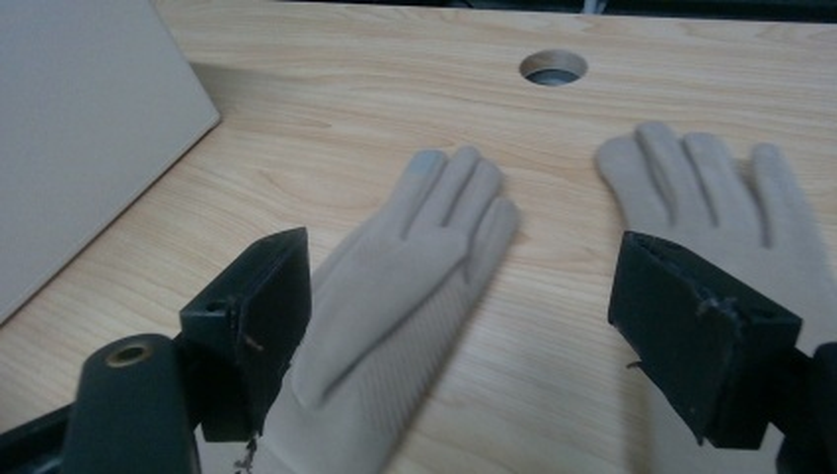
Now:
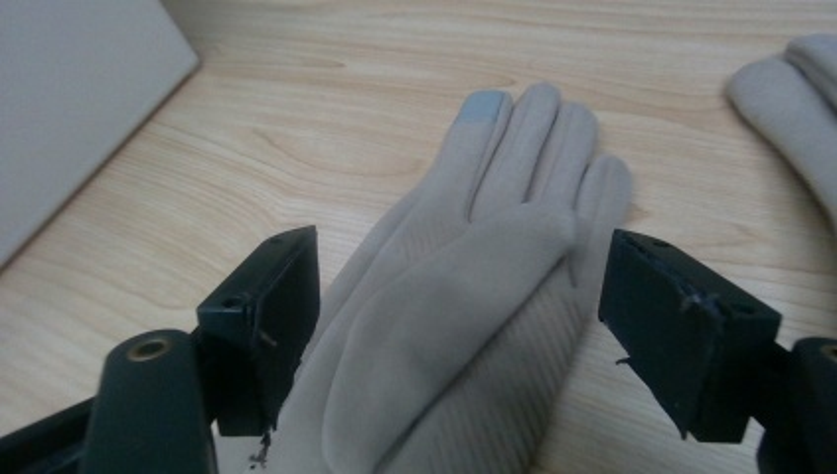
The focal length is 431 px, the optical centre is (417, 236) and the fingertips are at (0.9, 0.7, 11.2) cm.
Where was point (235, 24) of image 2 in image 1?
[251, 90]
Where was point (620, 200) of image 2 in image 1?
[507, 228]
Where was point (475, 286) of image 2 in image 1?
[400, 280]
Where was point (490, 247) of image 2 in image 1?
[412, 256]
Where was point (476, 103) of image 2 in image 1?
[420, 159]
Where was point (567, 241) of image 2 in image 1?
[461, 253]
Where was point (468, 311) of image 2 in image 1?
[394, 296]
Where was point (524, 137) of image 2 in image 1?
[447, 184]
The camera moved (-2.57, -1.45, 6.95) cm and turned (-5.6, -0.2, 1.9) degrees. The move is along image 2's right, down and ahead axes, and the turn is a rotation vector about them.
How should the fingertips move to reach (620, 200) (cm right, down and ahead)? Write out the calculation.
Same point in image 1: (507, 228)
Lens distortion: small
Without the rotation = (507, 228) rotated by (5.6, 0.2, -1.9) degrees = (508, 183)
Disparity in x = 508 - 620 = -112 px
Pixels from centre = 508 - 417 = 91 px
Depth = (focal length * move right - pixels from centre * move ahead) / disparity = (431 * (-2.57) - 91 * 6.95) / (-112) = (-1107.67 - 632.45) / (-112) = -1740.12 / (-112) = 15.5 cm
Right of the camera = (x - centre x) * depth / focal length = (620 - 417) * 15.5 / 431 = 7.3 cm
Down from the camera = (y - centre y) * depth / focal length = (200 - 236) * 15.5 / 431 = -1.3 cm
Offset = (right, down, depth) - fingertips = (7.3, -1.3, 15.5) - (0.9, 0.7, 11.2) = (6.4, -2.0, 4.3) cm
If I closed now, would that point be between the fingertips? no
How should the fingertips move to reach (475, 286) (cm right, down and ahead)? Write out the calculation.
Same point in image 1: (400, 280)
Lens distortion: small
Without the rotation = (400, 280) rotated by (5.6, 0.2, -1.9) degrees = (402, 238)
Disparity in x = 402 - 475 = -73 px
Pixels from centre = 402 - 417 = -15 px
Depth = (focal length * move right - pixels from centre * move ahead) / disparity = (431 * (-2.57) - (-15) * 6.95) / (-73) = (-1107.67 - (-104.25)) / (-73) = -1003.42 / (-73) = 13.7 cm
Right of the camera = (x - centre x) * depth / focal length = (475 - 417) * 13.7 / 431 = 1.8 cm
Down from the camera = (y - centre y) * depth / focal length = (286 - 236) * 13.7 / 431 = 1.6 cm
Offset = (right, down, depth) - fingertips = (1.8, 1.6, 13.7) - (0.9, 0.7, 11.2) = (0.9, 0.9, 2.5) cm
If I closed now, would that point be between the fingertips? no
